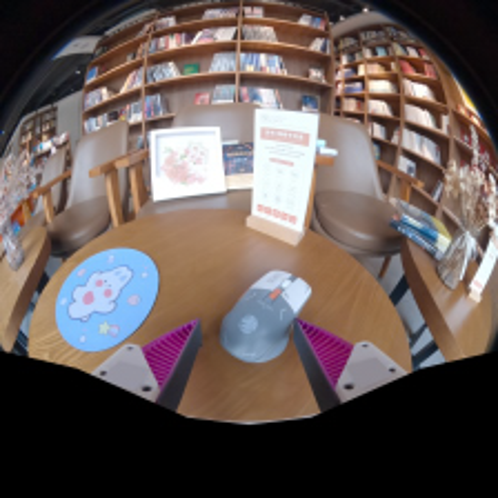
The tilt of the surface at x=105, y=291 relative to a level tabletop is 0°.
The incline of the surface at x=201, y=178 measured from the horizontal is 60°.
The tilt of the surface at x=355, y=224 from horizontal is 2°.
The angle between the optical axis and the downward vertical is 52°.
